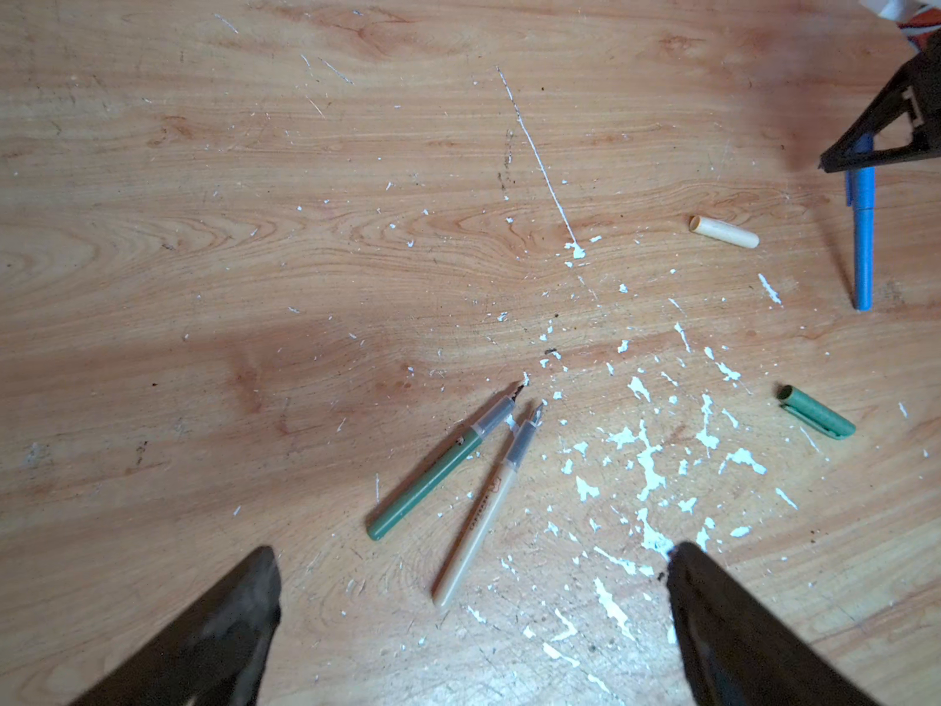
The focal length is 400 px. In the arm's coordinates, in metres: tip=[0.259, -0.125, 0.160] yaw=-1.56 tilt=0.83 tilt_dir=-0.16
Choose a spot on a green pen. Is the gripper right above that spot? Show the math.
Green pen: at (433, 477)
Spot straight below the gripper: (417, 524)
Gap right in the image ≈ 0.008 m
Gap up in the image ≈ 0.024 m
Image right, in the arm's axes = (cos(yaw), sin(yaw)) = (cos(-1.56), sin(-1.56)) = (0.011, -1.000)
Image up, in the arm's axes = (-sin(yaw), cos(yaw)) = (1.000, 0.011)
Move = gap right × image right + gap up × image up = 0.008 × (0.011, -1.000) + 0.024 × (1.000, 0.011) = (0.024, -0.008) m
Target = tip + move = (0.259, -0.125) + (0.024, -0.008) = (0.283, -0.133) m
Length of the move = √(0.024² + (-0.008)²) = 0.025 m
Lined up (within 0.02 m)? 0.025 ≥ 0.02, so no
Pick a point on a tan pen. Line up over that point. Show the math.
Tan pen: at (483, 519)
Spot straight below the gripper: (417, 524)
Gap right in the image ≈ 0.038 m
Gap up in the image ≈ 0.003 m
Image right, in the arm's axes = (cos(yaw), sin(yaw)) = (cos(-1.56), sin(-1.56)) = (0.011, -1.000)
Image up, in the arm's axes = (-sin(yaw), cos(yaw)) = (1.000, 0.011)
Move = gap right × image right + gap up × image up = 0.038 × (0.011, -1.000) + 0.003 × (1.000, 0.011) = (0.003, -0.038) m
Target = tip + move = (0.259, -0.125) + (0.003, -0.038) = (0.262, -0.163) m
Length of the move = √(0.003² + (-0.038)²) = 0.038 m
Lined up to begin with (within 0.02 m)? 0.038 ≥ 0.02, so no
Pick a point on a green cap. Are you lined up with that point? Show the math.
Green cap: at (816, 412)
Spot straight below the gripper: (417, 524)
Gap right in the image ≈ 0.293 m
Gap up in the image ≈ 0.068 m
Image right, in the arm's axes = (cos(yaw), sin(yaw)) = (cos(-1.56), sin(-1.56)) = (0.011, -1.000)
Image up, in the arm's axes = (-sin(yaw), cos(yaw)) = (1.000, 0.011)
Move = gap right × image right + gap up × image up = 0.293 × (0.011, -1.000) + 0.068 × (1.000, 0.011) = (0.071, -0.292) m
Target = tip + move = (0.259, -0.125) + (0.071, -0.292) = (0.330, -0.417) m
Length of the move = √(0.071² + (-0.292)²) = 0.301 m
Lined up (within 0.02 m)? 0.301 ≥ 0.02, so no
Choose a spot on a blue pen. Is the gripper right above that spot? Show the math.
Blue pen: at (863, 245)
Spot straight below the gripper: (417, 524)
Gap right in the image ≈ 0.366 m
Gap up in the image ≈ 0.200 m
Image right, in the arm's axes = (cos(yaw), sin(yaw)) = (cos(-1.56), sin(-1.56)) = (0.011, -1.000)
Image up, in the arm's axes = (-sin(yaw), cos(yaw)) = (1.000, 0.011)
Move = gap right × image right + gap up × image up = 0.366 × (0.011, -1.000) + 0.200 × (1.000, 0.011) = (0.204, -0.364) m
Target = tip + move = (0.259, -0.125) + (0.204, -0.364) = (0.463, -0.489) m
Length of the move = √(0.204² + (-0.364)²) = 0.417 m
Lined up (within 0.02 m)? 0.417 ≥ 0.02, so no
